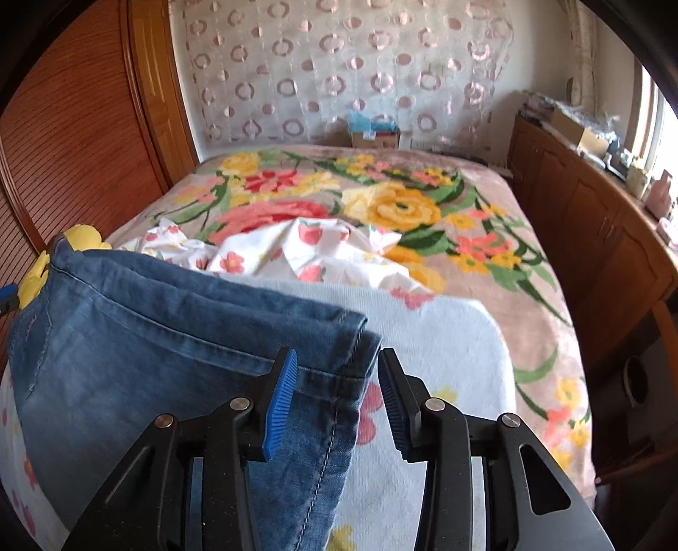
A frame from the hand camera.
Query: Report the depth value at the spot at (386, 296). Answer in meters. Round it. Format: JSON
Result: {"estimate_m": 0.22}
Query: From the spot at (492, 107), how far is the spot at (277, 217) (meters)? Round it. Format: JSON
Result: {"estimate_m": 1.60}
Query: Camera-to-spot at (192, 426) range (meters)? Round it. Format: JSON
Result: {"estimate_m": 0.07}
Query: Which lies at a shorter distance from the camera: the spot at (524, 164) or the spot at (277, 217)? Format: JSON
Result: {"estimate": "spot at (277, 217)"}
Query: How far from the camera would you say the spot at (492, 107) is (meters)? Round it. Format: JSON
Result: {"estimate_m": 1.18}
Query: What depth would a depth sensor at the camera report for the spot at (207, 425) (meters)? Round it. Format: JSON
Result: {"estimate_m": 0.07}
